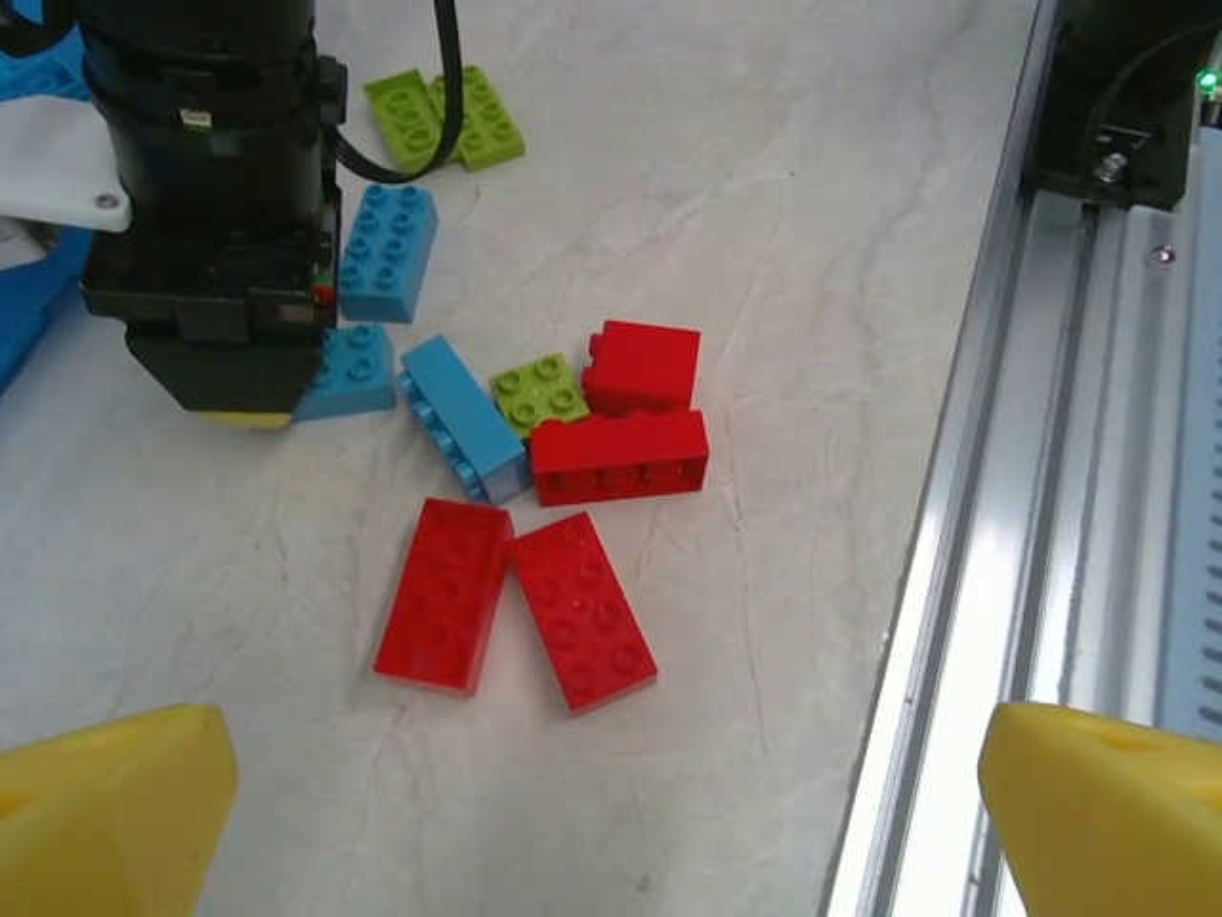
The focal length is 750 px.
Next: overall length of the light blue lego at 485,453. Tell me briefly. 6.9 centimetres, roughly.
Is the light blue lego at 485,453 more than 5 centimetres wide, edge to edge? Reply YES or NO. NO.
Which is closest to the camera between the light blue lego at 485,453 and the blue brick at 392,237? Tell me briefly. The light blue lego sits closer.
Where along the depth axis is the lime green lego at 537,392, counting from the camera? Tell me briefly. That's 29.5 centimetres.
